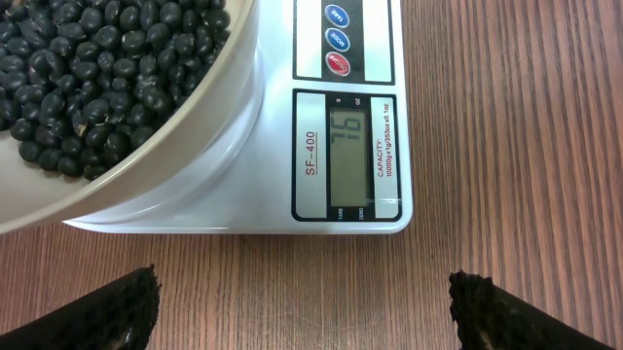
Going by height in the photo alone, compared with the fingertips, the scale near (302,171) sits higher.
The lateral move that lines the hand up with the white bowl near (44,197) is 108 mm left.
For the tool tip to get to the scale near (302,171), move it 4 mm left, 5 mm up and 71 mm forward.
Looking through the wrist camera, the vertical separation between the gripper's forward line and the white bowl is 8 mm up.
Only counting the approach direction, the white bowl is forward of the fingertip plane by 39 mm.
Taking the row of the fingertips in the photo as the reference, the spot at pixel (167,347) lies below it.
